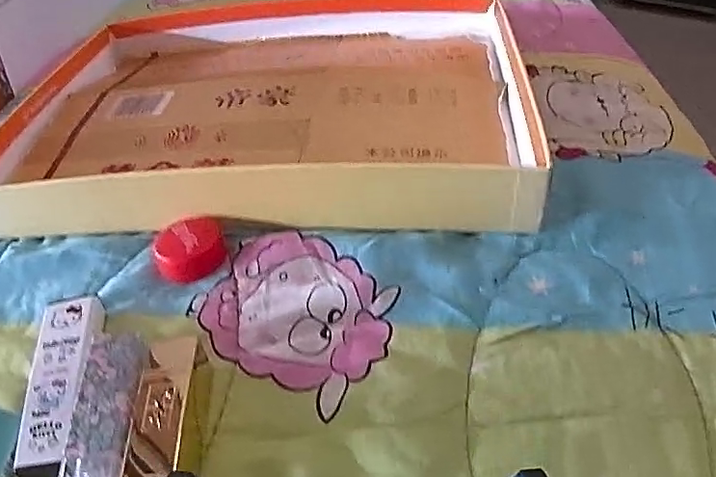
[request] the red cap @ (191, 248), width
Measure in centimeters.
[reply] My estimate is 3.0cm.
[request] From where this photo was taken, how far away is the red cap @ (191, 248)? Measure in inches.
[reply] The depth is 9.1in.
